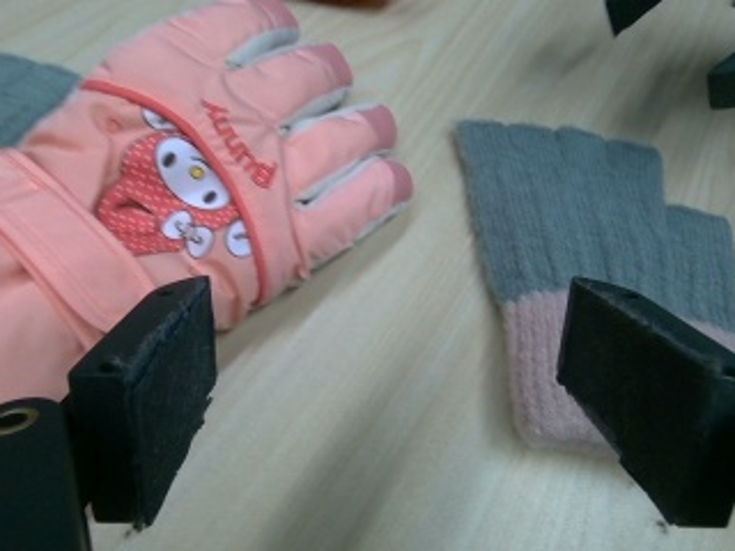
knit glove in frame - True.
the spot at (331, 278) camera distance - 18.9 cm.
orange-pink ski glove (x, y) - (143, 193)
